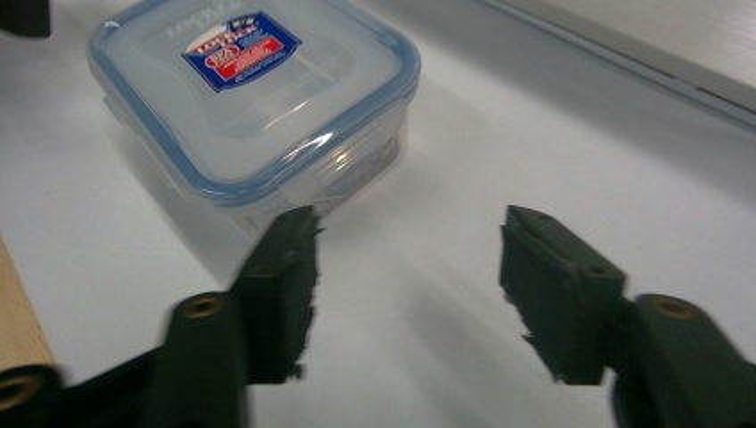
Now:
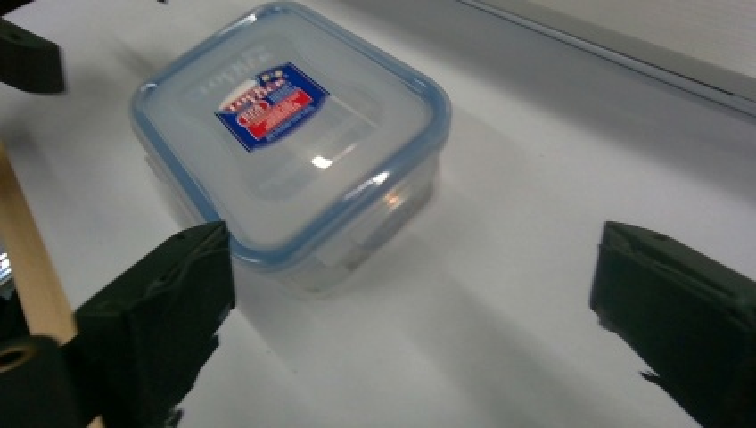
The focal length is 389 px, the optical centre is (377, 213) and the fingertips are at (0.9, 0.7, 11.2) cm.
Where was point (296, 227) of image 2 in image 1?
[262, 162]
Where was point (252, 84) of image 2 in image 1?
[222, 29]
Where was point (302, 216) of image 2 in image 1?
[268, 153]
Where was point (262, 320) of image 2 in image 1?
[214, 260]
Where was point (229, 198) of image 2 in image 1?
[192, 134]
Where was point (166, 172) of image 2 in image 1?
[126, 109]
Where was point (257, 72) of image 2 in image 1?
[228, 18]
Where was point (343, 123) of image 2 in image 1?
[313, 70]
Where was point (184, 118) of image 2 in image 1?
[148, 58]
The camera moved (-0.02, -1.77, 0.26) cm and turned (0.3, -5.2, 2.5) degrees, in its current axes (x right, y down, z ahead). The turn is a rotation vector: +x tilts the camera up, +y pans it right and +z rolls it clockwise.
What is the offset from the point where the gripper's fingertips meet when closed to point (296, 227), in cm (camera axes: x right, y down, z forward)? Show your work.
In image 1: (262, 162)
Lens distortion: small
With the camera's turn undone = (262, 162) rotated by (-0.3, 5.2, -2.5) degrees = (298, 169)
Disparity in y = 169 − 227 = -58 px
Pixels from centre = 169 − 213 = -44 px
Depth = (focal length × move down − pixels from centre × move ahead) / disparity = (389 × (-1.77) − (-44) × 0.26) / (-58) = (-688.53 − (-11.44)) / (-58) = -677.09 / (-58) = 11.7 cm
Right of the camera = (x − centre x) × depth / focal length = (296 − 377) × 11.7 / 389 = -2.4 cm
Down from the camera = (y − centre y) × depth / focal length = (227 − 213) × 11.7 / 389 = 0.4 cm
From the fingertips = (right, down, depth) − fingertips = (-2.4, 0.4, 11.7) − (0.9, 0.7, 11.2) = (-3.3, -0.3, 0.5) cm
Between the fingers? maybe
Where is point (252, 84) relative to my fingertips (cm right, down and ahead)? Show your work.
In image 1: (222, 29)
Lens distortion: small
With the camera's turn undone = (222, 29) rotated by (-0.3, 5.2, -2.5) degrees = (254, 43)
Disparity in y = 43 − 84 = -41 px
Pixels from centre = 43 − 213 = -170 px
Depth = (focal length × move down − pixels from centre × move ahead) / disparity = (389 × (-1.77) − (-170) × 0.26) / (-41) = (-688.53 − (-44.2)) / (-41) = -644.33 / (-41) = 15.7 cm
Right of the camera = (x − centre x) × depth / focal length = (252 − 377) × 15.7 / 389 = -5.0 cm
Down from the camera = (y − centre y) × depth / focal length = (84 − 213) × 15.7 / 389 = -5.2 cm
From the fingertips = (right, down, depth) − fingertips = (-5.0, -5.2, 15.7) − (0.9, 0.7, 11.2) = (-5.9, -5.9, 4.5) cm
Between the fingers? no
